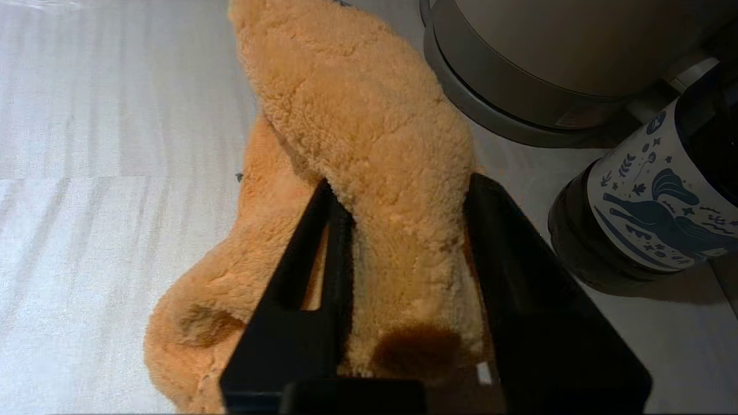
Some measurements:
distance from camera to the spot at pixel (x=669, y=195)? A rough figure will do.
About 149 millimeters.

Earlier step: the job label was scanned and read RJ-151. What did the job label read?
The job label read RJ-151.

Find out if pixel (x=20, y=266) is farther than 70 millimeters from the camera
Yes.

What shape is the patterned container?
Round, like a cylinder

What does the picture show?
A black gripper is at a fluffy orange cloth on a pale surface, with a patterned container and a large rounded grey object nearby.

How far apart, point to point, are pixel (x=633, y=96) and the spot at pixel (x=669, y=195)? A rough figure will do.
approx 92 millimeters

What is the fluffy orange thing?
A cloth or towel

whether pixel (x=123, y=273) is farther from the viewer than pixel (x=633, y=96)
No.

